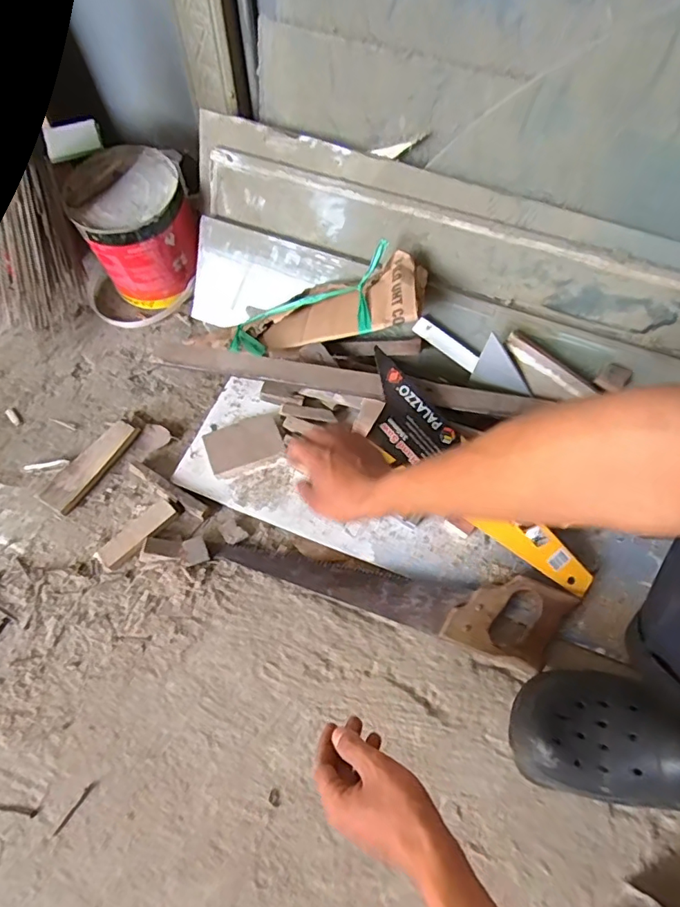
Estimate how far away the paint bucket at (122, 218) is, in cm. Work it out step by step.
Opposite edges: (141, 145), (142, 310)
Actual span ≈ 24.0 cm
Span in pixels = sqrt((142 - 141)^2 + (310 - 145)^2) = 165 px
Focal length ≈ 520 px
Distance from the camera = focal length * actual span / span in pixels = 520 * 24.0 / 165 = 75.6 cm
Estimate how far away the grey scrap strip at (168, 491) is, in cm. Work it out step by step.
Opposite edges: (128, 464), (207, 515)
Actual span ≈ 11.9 cm
Span in pixels = sqrt((207 - 128)^2 + (515 - 464)^2) = 94 px
Distance from the camera = focal length * actual span / span in pixels = 520 * 11.9 / 94 = 65.8 cm
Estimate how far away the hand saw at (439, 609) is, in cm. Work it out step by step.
Opposite edges: (224, 546), (538, 673)
Actual span ≈ 39.9 cm
Span in pixels = sqrt((538 - 224)^2 + (673 - 546)^2) = 339 px
Distance from the camera = focal length * actual span / span in pixels = 520 * 39.9 / 339 = 61.2 cm
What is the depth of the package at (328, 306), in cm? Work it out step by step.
Opposite edges: (233, 352), (405, 251)
Actual span ≈ 25.4 cm
Span in pixels = sqrt((405 - 233)^2 + (352 - 251)^2) = 199 px
Distance from the camera = focal length * actual span / span in pixels = 520 * 25.4 / 199 = 66.4 cm
